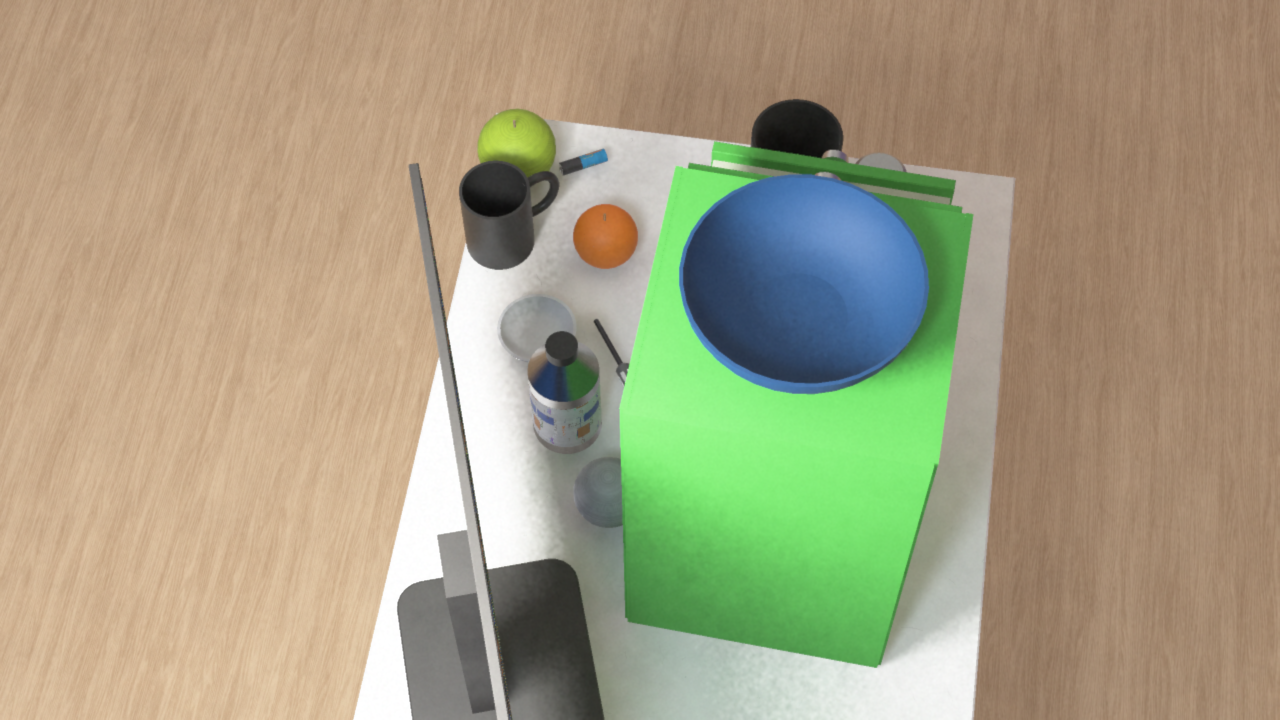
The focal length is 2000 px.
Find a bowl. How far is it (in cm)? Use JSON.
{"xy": [533, 323], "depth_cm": 199.6}
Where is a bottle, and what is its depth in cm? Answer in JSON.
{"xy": [565, 394], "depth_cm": 183.2}
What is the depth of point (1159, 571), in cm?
259.0
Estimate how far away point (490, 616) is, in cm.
135.2
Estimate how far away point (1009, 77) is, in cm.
298.0
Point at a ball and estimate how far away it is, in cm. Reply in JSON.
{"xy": [600, 492], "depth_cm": 183.9}
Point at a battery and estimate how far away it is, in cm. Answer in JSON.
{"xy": [583, 162], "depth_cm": 208.0}
